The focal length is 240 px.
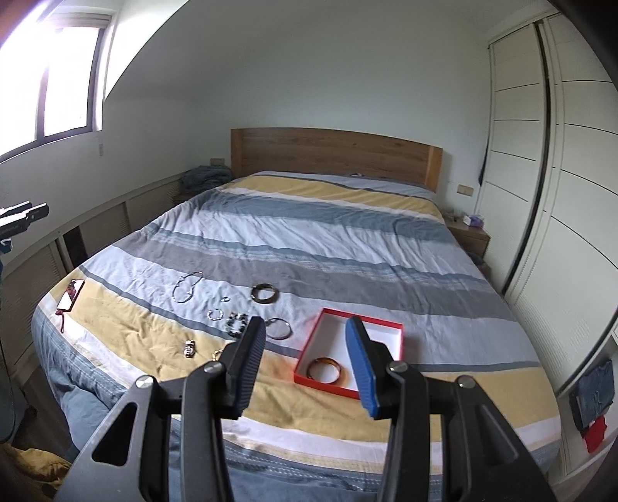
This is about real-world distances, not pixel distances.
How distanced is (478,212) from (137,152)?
117.39 inches

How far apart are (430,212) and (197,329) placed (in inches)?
60.69

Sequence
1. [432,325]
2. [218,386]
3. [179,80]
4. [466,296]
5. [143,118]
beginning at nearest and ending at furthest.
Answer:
[218,386] → [432,325] → [466,296] → [143,118] → [179,80]

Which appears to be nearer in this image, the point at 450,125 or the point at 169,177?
the point at 450,125

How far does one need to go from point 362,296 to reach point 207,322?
1.447ft

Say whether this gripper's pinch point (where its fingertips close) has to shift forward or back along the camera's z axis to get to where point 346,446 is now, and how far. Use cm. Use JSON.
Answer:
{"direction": "forward", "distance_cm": 18.0}

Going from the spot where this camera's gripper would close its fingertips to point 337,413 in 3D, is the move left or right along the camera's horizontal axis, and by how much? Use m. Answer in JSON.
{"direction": "right", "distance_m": 0.057}

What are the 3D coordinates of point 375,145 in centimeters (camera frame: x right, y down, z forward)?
(57.6, -94.6, 173.9)

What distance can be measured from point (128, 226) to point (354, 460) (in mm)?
2002

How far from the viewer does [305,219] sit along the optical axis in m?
1.206

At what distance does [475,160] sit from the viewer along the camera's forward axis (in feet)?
5.278

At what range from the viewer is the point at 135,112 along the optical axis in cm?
119.4

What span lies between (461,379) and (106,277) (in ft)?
3.146

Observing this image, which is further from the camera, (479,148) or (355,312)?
(479,148)

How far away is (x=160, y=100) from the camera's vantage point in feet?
4.540

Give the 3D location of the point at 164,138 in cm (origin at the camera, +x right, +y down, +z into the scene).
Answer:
(-123.6, -106.2, 160.4)

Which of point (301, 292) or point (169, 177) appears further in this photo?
point (169, 177)

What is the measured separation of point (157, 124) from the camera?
1466mm

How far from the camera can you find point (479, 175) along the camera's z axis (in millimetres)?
1658

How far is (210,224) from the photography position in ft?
3.627

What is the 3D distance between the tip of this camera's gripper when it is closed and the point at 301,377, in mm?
348

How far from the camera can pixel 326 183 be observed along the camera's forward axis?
1.639 m

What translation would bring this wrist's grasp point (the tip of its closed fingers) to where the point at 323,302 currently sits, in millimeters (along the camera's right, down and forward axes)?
(47, 82, 524)

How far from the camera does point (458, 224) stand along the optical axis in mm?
1688

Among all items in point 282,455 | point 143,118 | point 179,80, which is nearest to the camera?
point 282,455

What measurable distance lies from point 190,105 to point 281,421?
8.298 feet

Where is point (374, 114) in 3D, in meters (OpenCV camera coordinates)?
(0.575, -1.214, 1.652)
